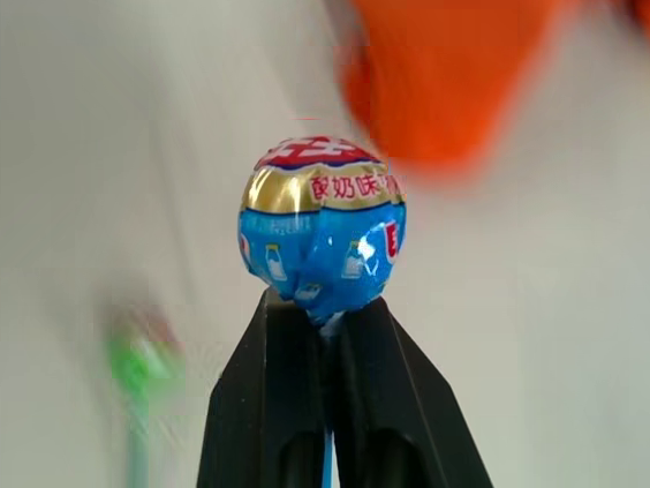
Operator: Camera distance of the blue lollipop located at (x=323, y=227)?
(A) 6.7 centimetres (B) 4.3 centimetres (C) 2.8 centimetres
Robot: (A) 6.7 centimetres
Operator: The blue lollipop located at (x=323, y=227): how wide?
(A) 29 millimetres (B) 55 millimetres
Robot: (A) 29 millimetres
